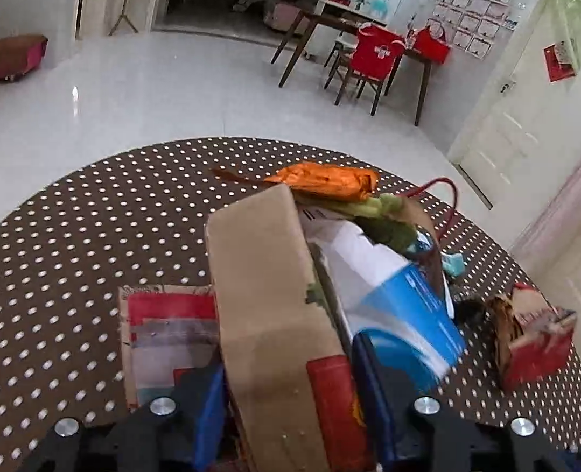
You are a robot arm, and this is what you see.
Input: Along the camera's viewing axis, how much farther is the spot at [145, 151] than the brown cardboard box at [274, 331]? Use a full sentence.
Output: Along the optical axis, the spot at [145, 151] is offset behind the brown cardboard box at [274, 331] by 18.2 centimeters.
Input: Which has the lower depth value, the spot at [561, 152] or the spot at [278, 428]? Use a full sentence.
Output: Between the spot at [278, 428] and the spot at [561, 152], the nearer to the camera turns out to be the spot at [278, 428].
Input: Report the point-to-point distance between the spot at [458, 99] and the brown cardboard box at [274, 331]. Use a full sentence.
Output: The segment joining the spot at [458, 99] and the brown cardboard box at [274, 331] has a length of 310.1 centimeters.
Input: Camera-to-spot at [202, 73] range? Use a full sentence.
Output: Judging by eye, the spot at [202, 73] is 243.9 centimeters from the camera.
Input: Between the spot at [81, 134] and the spot at [458, 99], which is at greater depth? Use a full sentence.
Output: Of the spot at [81, 134] and the spot at [458, 99], the one farther from the camera is the spot at [458, 99].
